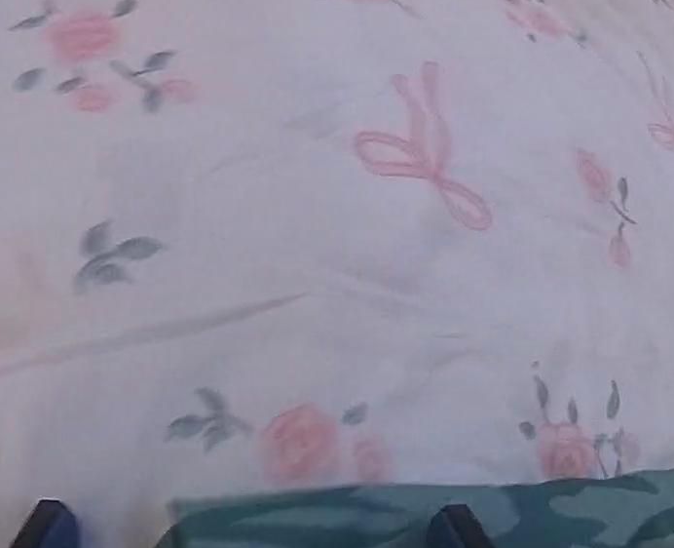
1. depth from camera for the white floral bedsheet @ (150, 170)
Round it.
The depth is 0.14m.
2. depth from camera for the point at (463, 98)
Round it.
The depth is 0.20m.
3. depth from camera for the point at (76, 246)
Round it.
The depth is 0.13m.
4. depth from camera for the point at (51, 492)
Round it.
The depth is 0.11m.
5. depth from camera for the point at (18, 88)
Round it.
The depth is 0.14m.
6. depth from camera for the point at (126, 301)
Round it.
The depth is 0.13m.
